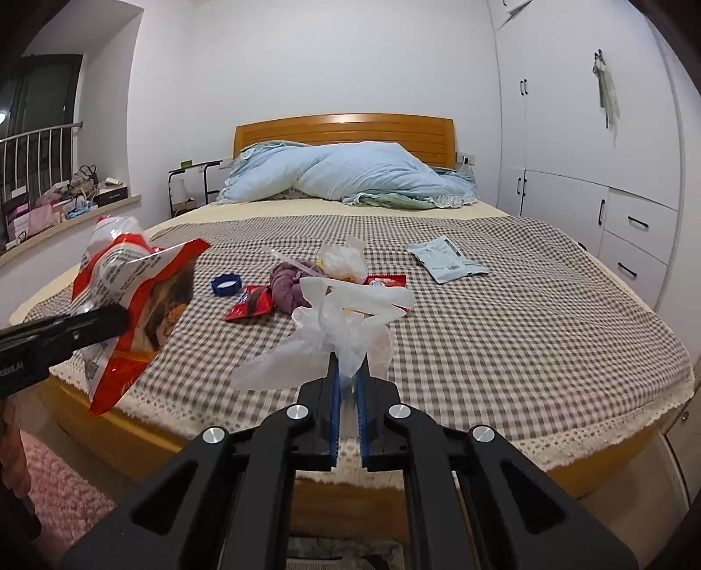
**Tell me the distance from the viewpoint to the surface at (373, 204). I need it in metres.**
About 1.14 metres.

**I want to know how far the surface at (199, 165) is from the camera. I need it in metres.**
About 1.66 metres.

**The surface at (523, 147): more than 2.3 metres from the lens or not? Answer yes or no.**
No.

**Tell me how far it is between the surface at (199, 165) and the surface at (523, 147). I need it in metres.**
About 2.38 metres.

